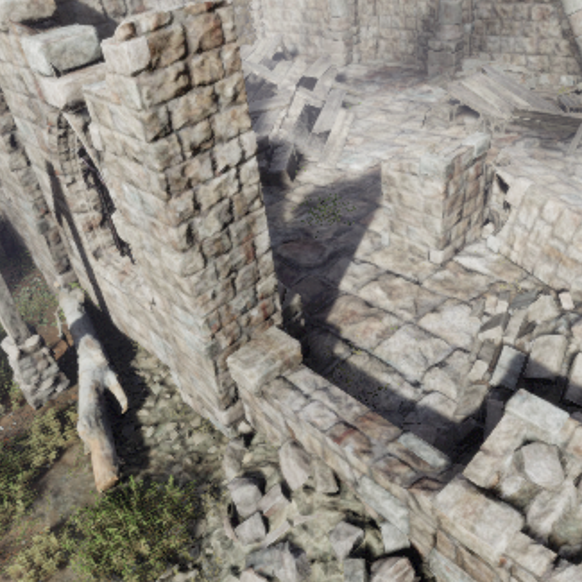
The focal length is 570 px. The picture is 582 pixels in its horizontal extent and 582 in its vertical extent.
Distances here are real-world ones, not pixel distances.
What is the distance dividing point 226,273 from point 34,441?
444cm

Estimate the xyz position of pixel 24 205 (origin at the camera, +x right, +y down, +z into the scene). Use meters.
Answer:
(-5.13, -1.66, 10.58)

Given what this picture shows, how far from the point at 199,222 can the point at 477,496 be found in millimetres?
3900

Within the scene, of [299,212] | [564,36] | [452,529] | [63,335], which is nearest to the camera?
[452,529]

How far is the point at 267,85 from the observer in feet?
56.9

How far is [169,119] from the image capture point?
18.6 ft

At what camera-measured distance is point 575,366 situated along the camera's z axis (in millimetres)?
7571

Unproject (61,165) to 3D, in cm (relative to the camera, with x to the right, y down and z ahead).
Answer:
(-378, -207, 909)

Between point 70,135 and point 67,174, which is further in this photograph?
point 67,174

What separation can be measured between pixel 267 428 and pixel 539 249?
17.8 ft

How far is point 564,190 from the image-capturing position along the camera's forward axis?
9.83m

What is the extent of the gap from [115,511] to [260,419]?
2.20 meters

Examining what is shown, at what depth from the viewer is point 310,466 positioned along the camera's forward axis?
723 centimetres

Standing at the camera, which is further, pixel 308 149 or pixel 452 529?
pixel 308 149

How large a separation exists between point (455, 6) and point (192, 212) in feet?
49.1

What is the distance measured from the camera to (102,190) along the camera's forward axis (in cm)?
981

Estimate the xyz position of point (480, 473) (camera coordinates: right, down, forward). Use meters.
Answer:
(1.64, 1.59, 5.21)

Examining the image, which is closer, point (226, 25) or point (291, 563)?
point (226, 25)

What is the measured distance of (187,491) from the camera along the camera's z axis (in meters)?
7.57

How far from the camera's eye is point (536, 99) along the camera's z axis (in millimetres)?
15269

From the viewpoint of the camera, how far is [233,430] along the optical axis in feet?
27.4

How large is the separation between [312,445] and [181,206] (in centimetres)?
330

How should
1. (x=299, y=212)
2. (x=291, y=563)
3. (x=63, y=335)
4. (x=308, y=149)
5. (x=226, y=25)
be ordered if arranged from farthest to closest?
1. (x=308, y=149)
2. (x=299, y=212)
3. (x=63, y=335)
4. (x=291, y=563)
5. (x=226, y=25)
